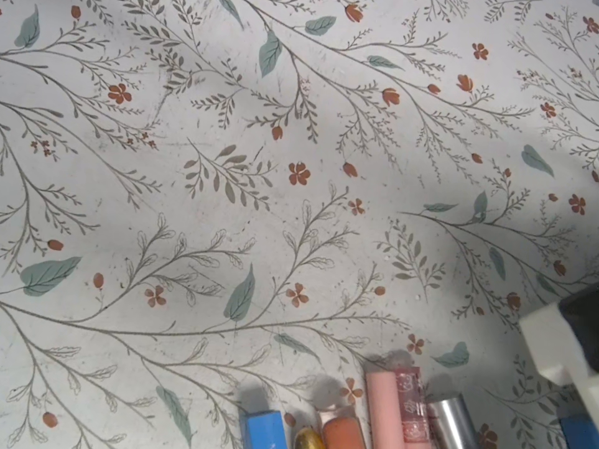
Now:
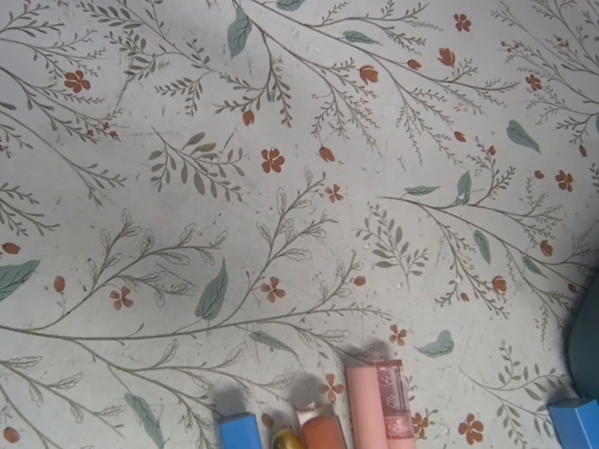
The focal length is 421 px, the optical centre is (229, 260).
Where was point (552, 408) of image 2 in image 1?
[564, 423]
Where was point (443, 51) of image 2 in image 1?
[462, 77]
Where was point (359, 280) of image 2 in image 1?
[379, 290]
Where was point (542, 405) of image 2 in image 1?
[555, 419]
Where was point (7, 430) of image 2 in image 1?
[46, 414]
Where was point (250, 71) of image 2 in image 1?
[280, 89]
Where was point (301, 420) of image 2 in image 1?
[323, 420]
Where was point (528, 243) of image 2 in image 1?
[542, 262]
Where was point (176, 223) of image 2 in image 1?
[207, 228]
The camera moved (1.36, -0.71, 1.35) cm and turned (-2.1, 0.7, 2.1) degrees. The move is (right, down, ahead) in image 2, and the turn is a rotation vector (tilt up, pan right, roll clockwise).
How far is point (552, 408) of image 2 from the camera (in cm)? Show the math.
In image 1: (564, 423)
Lens distortion: small, but non-square pixels can throw off triangulation
Depth: about 26.6 cm
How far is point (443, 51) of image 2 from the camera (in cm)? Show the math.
In image 1: (462, 77)
Lens distortion: small, but non-square pixels can throw off triangulation
Depth: about 32.8 cm
